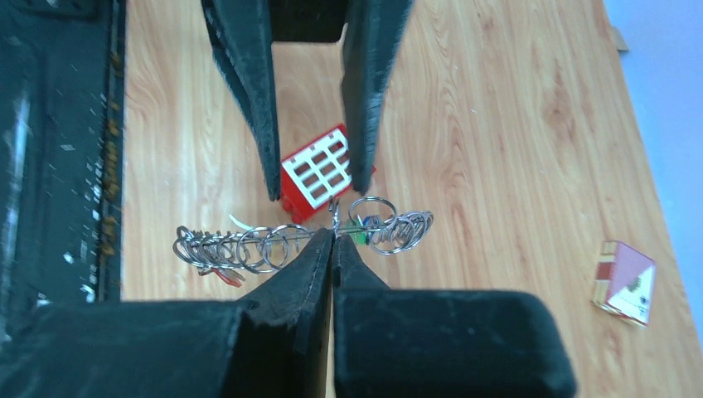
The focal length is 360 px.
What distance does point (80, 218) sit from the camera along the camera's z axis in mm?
327

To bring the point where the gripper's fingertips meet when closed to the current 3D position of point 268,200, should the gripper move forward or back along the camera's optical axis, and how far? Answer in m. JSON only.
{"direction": "forward", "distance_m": 0.226}

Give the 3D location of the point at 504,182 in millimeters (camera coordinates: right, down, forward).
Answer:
(203, -18, 459)

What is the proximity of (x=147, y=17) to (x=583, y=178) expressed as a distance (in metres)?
0.59

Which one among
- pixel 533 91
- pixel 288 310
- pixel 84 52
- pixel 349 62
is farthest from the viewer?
pixel 533 91

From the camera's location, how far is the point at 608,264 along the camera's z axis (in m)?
0.46

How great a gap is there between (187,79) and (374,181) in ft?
0.76

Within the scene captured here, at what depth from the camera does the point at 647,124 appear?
54.6 centimetres

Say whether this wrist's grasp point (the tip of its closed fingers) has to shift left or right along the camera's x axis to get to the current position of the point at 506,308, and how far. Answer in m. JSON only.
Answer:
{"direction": "right", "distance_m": 0.021}

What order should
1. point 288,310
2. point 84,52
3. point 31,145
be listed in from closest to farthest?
1. point 288,310
2. point 31,145
3. point 84,52

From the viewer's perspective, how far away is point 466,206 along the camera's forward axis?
17.18 inches

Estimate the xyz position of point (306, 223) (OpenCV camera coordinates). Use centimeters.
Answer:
(-4.4, 2.8, 38.0)

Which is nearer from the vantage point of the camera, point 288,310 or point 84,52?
point 288,310

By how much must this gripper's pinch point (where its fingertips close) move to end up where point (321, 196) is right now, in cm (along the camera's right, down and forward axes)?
(-2.1, -1.9, 20.7)

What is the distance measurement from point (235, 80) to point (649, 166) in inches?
24.95

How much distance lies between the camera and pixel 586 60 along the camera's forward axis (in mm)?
550

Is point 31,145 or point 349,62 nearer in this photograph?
point 349,62

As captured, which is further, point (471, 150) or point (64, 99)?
point (471, 150)

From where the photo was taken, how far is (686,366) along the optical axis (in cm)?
47.1

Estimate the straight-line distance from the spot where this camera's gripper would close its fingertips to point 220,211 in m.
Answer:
0.24

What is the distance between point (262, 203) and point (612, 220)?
1.560ft

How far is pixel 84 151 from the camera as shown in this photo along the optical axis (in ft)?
1.11

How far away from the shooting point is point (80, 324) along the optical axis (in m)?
0.03

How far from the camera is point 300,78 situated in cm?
41.5

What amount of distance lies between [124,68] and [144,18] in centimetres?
6.2

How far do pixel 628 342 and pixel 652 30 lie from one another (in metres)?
0.46

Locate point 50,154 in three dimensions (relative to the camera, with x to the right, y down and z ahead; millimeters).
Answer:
(-280, -40, 330)
